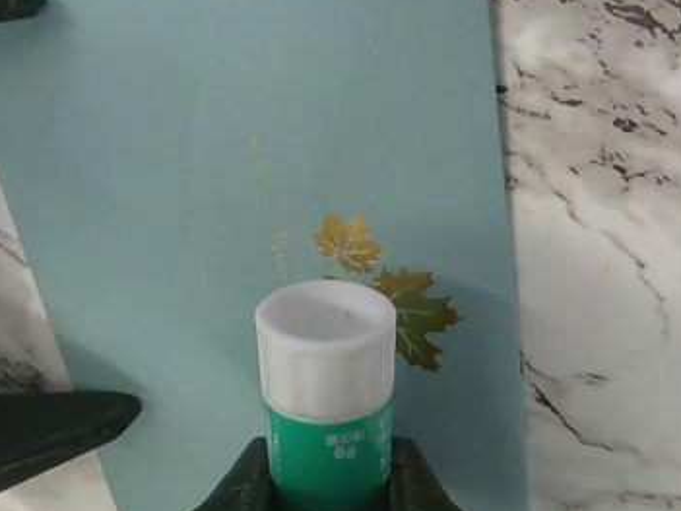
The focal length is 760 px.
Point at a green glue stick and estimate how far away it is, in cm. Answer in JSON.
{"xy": [323, 331], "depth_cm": 10.1}
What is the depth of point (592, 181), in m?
0.116
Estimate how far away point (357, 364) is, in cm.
10.2
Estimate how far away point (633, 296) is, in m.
0.121
